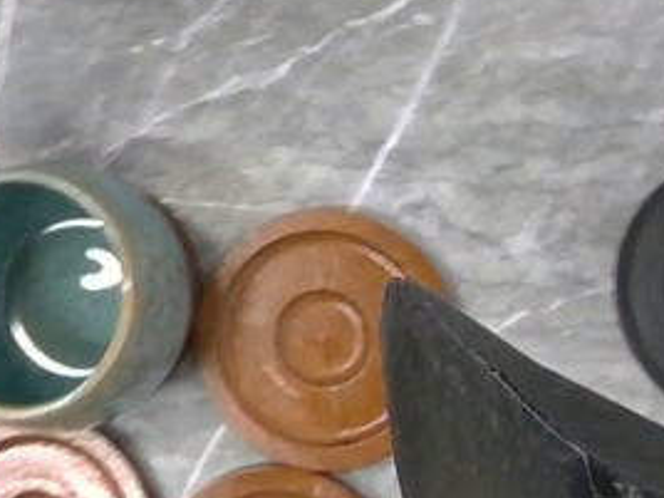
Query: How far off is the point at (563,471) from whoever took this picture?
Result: 0.083 meters
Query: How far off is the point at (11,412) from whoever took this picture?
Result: 0.346 meters
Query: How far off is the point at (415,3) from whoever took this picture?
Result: 0.440 meters
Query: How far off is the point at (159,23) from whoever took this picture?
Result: 0.449 meters
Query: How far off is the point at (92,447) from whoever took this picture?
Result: 0.426 meters
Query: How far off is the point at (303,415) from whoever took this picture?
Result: 0.421 meters
